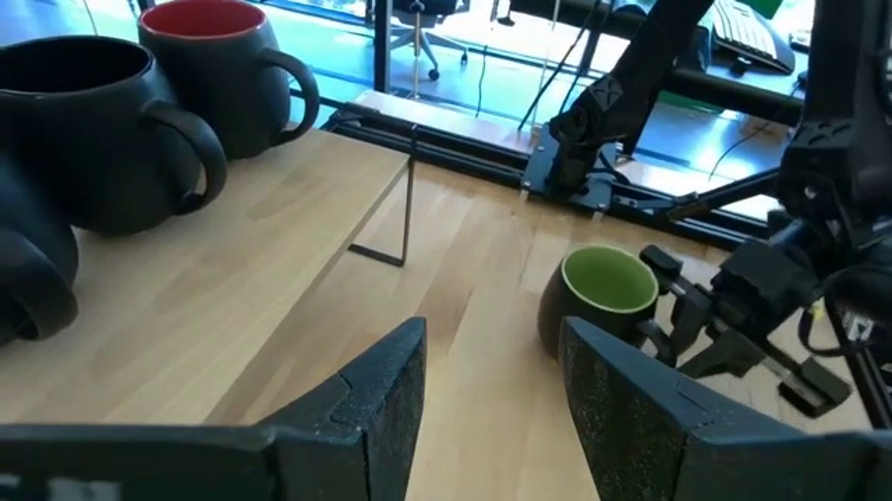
What direction, left or right, puts the gripper in line with the black mug at (106, 139)? Left.
The handle at (159, 112) — how much sideways and how much up or down to line up? A rough figure will do. Left: 180 millimeters / up: 45 millimeters.
How far does the green mug at (602, 290) sit to either side of the jaws? A rough figure will do. Right: 139 millimeters.
Along the gripper's own up/down axis, how far is the black mug at (106, 139) from the gripper's pointing line? A rough figure will do. Up: 31 millimeters.
How far should I advance the hand so its fingertips are level with the black mug at (106, 139)? A rough figure will do. 161 millimeters.
